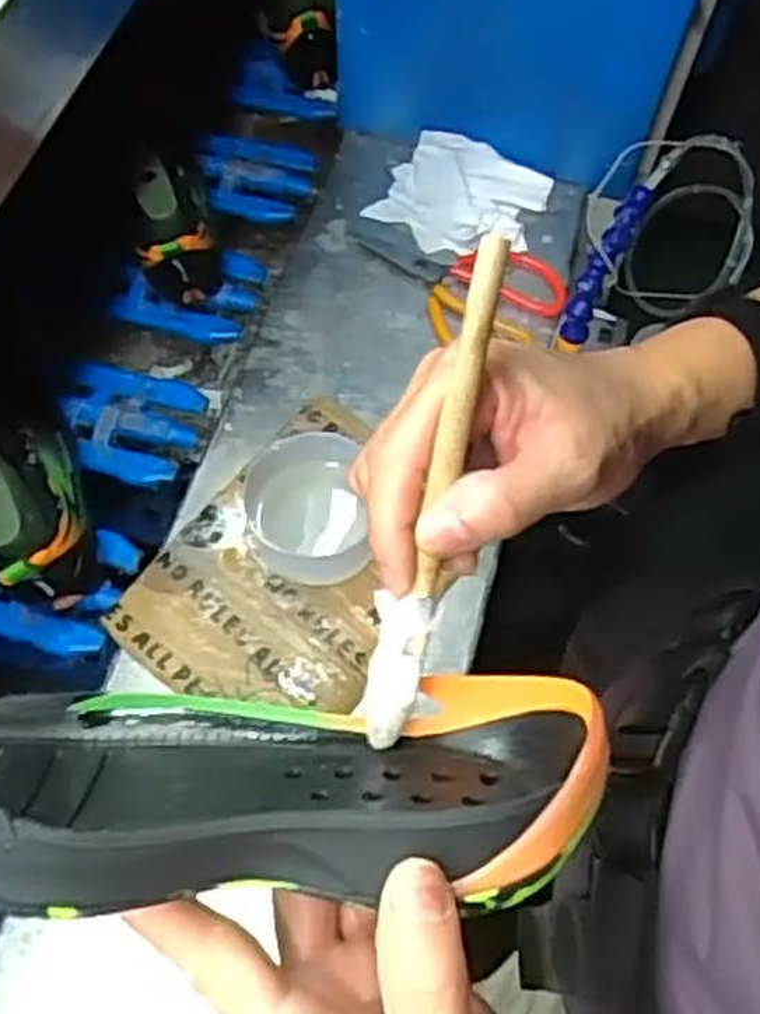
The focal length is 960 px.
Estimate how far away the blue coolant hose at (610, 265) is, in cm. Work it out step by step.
Edges: (644, 182), (563, 349)
True size across the line of sight ≈ 14.9 cm
Size in pixels = √((644 - 563)² + (349 - 182)²) = 186 px
Distance from the camera = focal length × true size / size in pixels = 960 × 14.9 / 186 = 76.9 cm
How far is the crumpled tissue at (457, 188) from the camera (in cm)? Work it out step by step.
Edges: (391, 176), (521, 244)
True size across the line of sight ≈ 13.4 cm
Size in pixels = √((521 - 391)² + (244 - 176)²) = 147 px
Distance from the camera = focal length × true size / size in pixels = 960 × 13.4 / 147 = 87.5 cm
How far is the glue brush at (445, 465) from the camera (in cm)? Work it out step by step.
Edges: (483, 237), (390, 746)
True size across the line of sight ≈ 17.5 cm
Size in pixels = √((483 - 390)² + (746 - 237)²) = 517 px
Distance from the camera = focal length × true size / size in pixels = 960 × 17.5 / 517 = 32.5 cm
